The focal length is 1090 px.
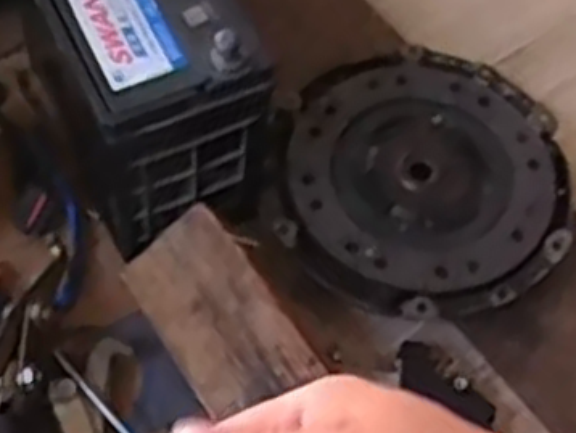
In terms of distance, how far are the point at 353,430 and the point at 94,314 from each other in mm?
548

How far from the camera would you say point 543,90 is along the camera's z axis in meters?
1.010

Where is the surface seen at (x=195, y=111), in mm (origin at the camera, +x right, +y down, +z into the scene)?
(-63, -72, 750)

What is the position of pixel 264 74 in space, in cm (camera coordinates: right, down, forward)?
(-1.7, -9.8, 76.7)

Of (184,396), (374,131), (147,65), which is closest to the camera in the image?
(147,65)

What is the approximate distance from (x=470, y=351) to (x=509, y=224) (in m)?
0.104

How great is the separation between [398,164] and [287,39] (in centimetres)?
20.3

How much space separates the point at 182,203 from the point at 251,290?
9.2 centimetres

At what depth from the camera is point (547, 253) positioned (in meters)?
0.878

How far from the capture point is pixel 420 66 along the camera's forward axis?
38.14 inches

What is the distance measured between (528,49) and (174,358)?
1.455 feet

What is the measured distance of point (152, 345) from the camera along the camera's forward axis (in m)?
0.823

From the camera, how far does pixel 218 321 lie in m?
0.802

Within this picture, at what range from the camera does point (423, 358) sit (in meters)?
0.863

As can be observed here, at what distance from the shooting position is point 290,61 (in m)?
1.029

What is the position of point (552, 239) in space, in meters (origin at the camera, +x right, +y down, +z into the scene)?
(0.204, 0.018, 0.880)

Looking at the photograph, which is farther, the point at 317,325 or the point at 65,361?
the point at 317,325

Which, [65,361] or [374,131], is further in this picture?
[374,131]

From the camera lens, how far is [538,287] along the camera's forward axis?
89.6 cm

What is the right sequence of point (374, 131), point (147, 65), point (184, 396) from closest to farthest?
point (147, 65)
point (184, 396)
point (374, 131)

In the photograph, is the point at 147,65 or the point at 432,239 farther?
the point at 432,239

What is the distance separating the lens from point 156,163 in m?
0.783

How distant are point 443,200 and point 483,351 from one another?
124 mm
